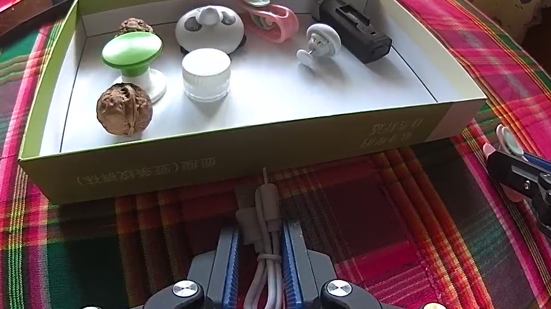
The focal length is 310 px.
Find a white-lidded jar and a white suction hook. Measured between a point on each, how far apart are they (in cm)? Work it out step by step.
White-lidded jar: pixel (207, 71), depth ≈ 15.9 cm
White suction hook: pixel (318, 44), depth ≈ 19.3 cm
Difference across the image ≈ 7.1 cm
Depth difference = 19.3 - 15.9 = 3.4 cm
Total distance = sqrt(difference across the image^2 + depth difference^2) = sqrt(7.1^2 + 3.4^2) = 7.9 cm
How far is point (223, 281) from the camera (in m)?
0.082
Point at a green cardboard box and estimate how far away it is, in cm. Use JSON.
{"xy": [208, 158], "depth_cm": 12.4}
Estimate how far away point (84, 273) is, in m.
0.110
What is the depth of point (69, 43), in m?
0.165
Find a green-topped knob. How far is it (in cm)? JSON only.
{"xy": [132, 52], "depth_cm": 14.5}
